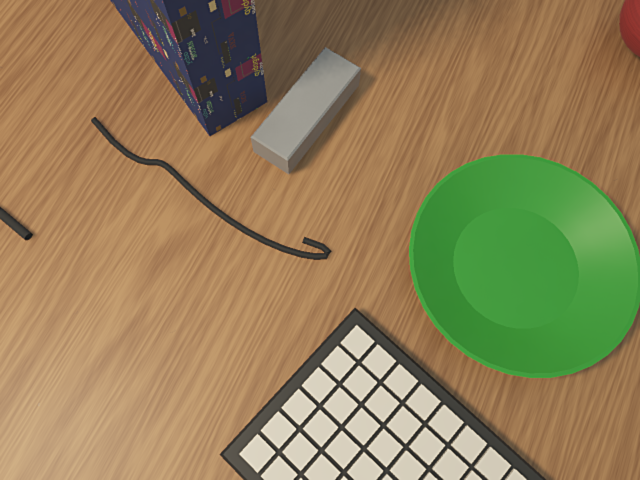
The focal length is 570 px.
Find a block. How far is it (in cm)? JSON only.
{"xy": [306, 110], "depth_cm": 42.5}
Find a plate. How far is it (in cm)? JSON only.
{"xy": [525, 266], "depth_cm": 41.2}
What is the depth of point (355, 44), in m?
0.476
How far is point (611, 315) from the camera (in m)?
0.389
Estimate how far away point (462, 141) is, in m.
0.448
